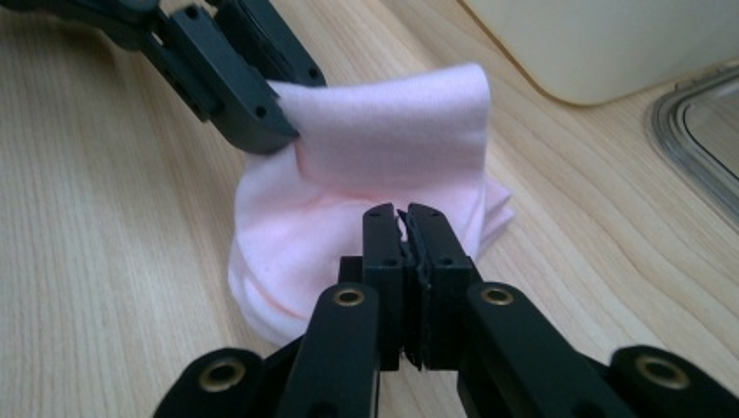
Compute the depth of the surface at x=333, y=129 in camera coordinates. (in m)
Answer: 0.092 m
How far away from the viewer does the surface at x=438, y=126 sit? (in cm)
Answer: 9.0 cm
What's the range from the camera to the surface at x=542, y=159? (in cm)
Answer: 16.6 cm
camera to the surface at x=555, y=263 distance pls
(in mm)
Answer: 142 mm
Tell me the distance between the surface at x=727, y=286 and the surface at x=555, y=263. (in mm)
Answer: 67 mm
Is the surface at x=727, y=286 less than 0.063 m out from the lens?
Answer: no
